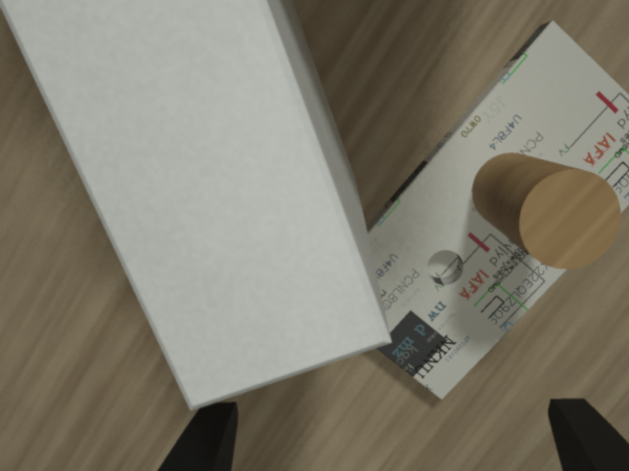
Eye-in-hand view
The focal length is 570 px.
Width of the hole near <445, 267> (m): 0.013
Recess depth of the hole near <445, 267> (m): 0.009
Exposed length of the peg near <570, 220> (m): 0.054
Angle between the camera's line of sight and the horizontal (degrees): 77
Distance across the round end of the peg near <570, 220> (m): 0.026
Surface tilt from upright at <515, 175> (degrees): 0
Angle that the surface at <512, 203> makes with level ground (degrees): 90
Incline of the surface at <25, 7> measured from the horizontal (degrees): 0
